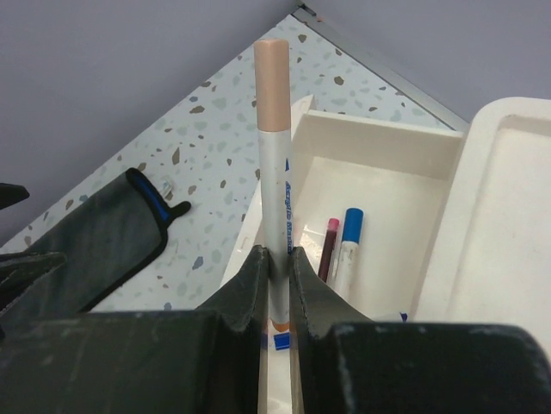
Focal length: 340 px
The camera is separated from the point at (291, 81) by 564 mm.
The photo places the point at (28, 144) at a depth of 498 mm.
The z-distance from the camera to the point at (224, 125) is 556 mm.
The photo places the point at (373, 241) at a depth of 289 mm.
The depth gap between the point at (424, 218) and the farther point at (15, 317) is 206 mm.
